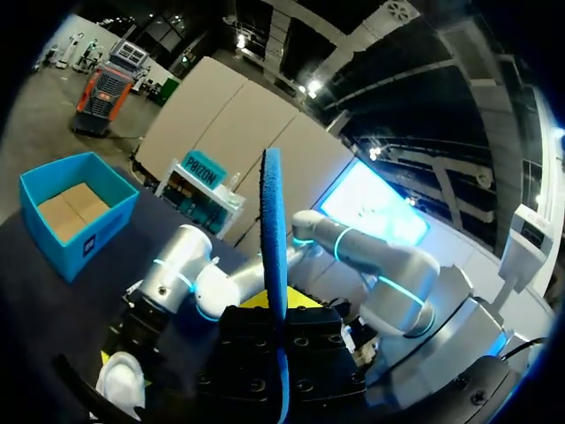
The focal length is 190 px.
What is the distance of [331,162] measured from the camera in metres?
1.956

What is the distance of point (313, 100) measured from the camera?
583.9cm

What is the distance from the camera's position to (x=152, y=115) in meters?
3.685

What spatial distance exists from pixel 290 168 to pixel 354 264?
168.6 cm

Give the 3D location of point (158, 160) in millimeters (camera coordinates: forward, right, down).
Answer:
(1926, -1555, -711)

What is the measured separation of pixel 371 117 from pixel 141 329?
642.7 centimetres

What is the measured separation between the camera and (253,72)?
17.915 feet

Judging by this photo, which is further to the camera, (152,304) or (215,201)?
(215,201)

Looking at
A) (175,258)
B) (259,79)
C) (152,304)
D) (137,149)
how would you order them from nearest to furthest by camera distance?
1. (152,304)
2. (175,258)
3. (137,149)
4. (259,79)

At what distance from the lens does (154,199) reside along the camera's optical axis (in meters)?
0.757

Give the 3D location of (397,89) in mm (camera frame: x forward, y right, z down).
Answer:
(2907, 2675, -2902)

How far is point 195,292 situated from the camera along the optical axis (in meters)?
0.339

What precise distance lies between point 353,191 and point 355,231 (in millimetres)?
1444

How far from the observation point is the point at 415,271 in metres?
0.278

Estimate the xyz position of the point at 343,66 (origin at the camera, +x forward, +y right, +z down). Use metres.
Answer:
(3.445, 1.614, -3.840)

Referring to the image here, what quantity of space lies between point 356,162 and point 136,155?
9.104ft

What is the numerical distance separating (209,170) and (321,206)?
1144mm

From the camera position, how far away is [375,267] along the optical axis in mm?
359

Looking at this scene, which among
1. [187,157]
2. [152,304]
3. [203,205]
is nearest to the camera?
[152,304]

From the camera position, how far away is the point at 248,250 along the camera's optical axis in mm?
2198

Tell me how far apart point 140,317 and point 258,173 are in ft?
6.177

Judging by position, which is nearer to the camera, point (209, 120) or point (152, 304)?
point (152, 304)

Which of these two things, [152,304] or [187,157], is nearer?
[152,304]
